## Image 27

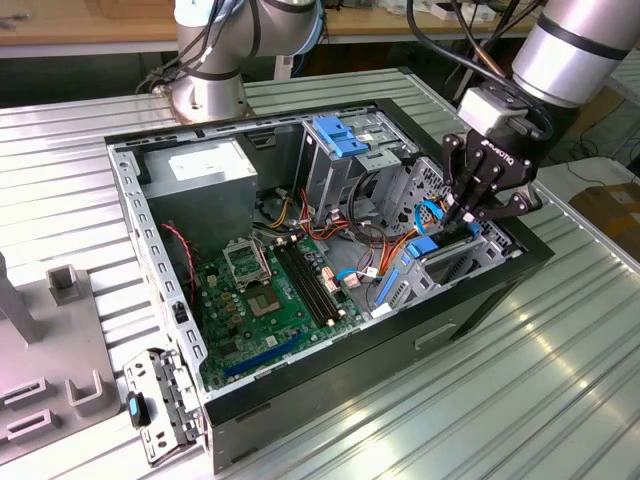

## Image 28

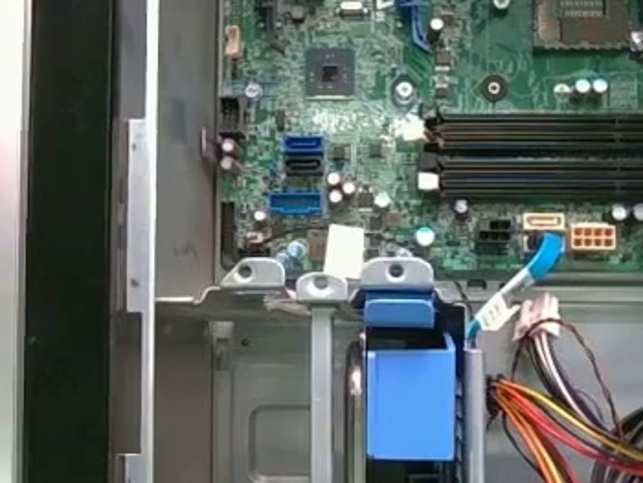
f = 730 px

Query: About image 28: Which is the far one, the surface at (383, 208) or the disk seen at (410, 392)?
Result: The surface at (383, 208)
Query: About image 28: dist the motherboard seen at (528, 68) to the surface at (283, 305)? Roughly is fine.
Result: 0.18 m
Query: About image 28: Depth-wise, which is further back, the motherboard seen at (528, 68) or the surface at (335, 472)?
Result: The motherboard seen at (528, 68)
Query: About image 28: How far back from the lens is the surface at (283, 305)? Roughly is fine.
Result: 0.21 m
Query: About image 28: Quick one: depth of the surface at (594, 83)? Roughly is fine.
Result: 0.31 m
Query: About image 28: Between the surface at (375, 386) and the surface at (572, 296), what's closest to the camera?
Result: The surface at (375, 386)
